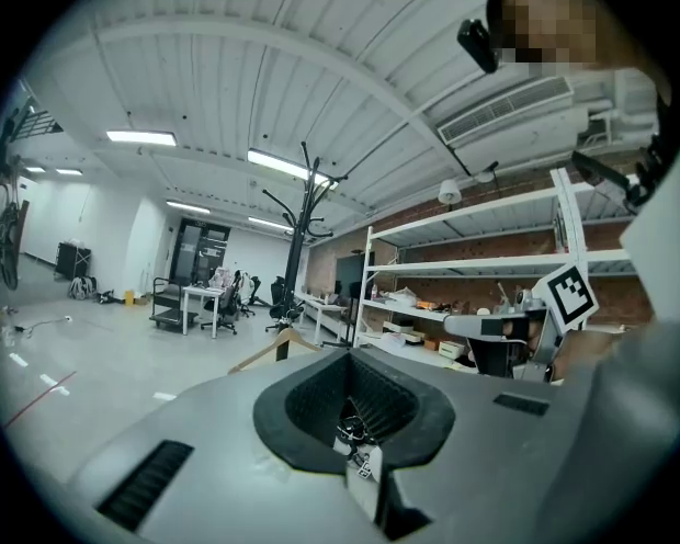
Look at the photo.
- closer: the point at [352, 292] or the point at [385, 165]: The point at [385, 165]
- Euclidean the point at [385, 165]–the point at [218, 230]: 5.52 metres
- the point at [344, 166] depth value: 2.18 metres
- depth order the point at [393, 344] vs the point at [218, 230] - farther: The point at [218, 230]
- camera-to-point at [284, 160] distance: 1.69 metres
